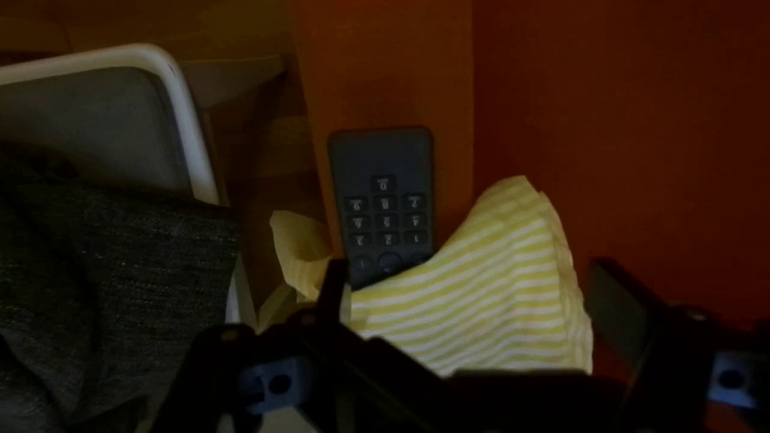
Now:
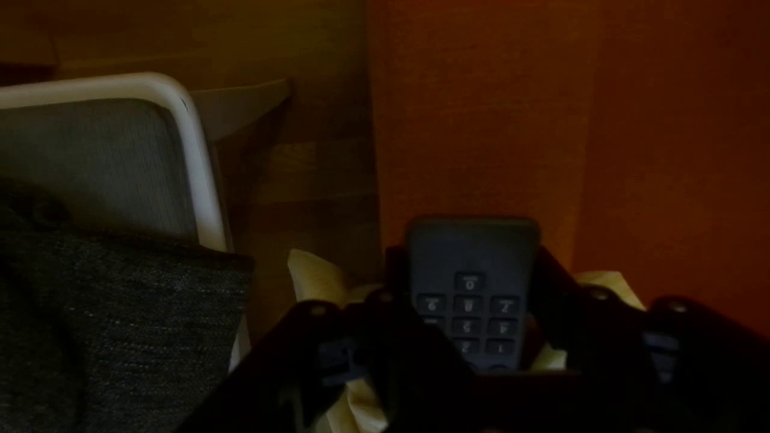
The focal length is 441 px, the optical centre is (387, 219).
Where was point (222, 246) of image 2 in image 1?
[215, 200]
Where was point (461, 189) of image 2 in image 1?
[360, 103]
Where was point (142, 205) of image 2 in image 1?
[140, 163]
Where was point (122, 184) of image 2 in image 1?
[121, 144]
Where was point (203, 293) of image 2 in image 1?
[197, 240]
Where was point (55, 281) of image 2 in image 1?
[67, 226]
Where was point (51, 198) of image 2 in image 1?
[62, 158]
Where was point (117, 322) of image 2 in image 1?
[123, 264]
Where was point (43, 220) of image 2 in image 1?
[55, 176]
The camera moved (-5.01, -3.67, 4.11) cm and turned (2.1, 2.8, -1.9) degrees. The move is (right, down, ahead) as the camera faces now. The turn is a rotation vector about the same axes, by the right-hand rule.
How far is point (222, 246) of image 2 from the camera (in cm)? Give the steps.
Same point in image 1: (215, 200)
Lens distortion: small
Corrected for the turn = (215, 200) rotated by (-2.1, -2.8, 1.9) degrees = (190, 210)
Shift in y = 210 - 246 = -36 px
Pixels from centre = 210 - 219 = -9 px
Depth = (focal length × move down - pixels from centre × move ahead) / shift = (441 × (-3.67) - (-9) × 4.11) / (-36) = (-1618.47 - (-36.99)) / (-36) = -1581.48 / (-36) = 43.9 cm
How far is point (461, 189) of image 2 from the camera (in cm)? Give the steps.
Same point in image 1: (360, 103)
Lens distortion: small
Corrected for the turn = (360, 103) rotated by (-2.1, -2.8, 1.9) degrees = (342, 119)
Shift in x = 342 - 461 = -119 px
Pixels from centre = 342 - 387 = -45 px
Depth = (focal length × move right - pixels from centre × move ahead) / shift = (441 × (-5.01) - (-45) × 4.11) / (-119) = (-2209.41 - (-184.95)) / (-119) = -2024.46 / (-119) = 17.0 cm
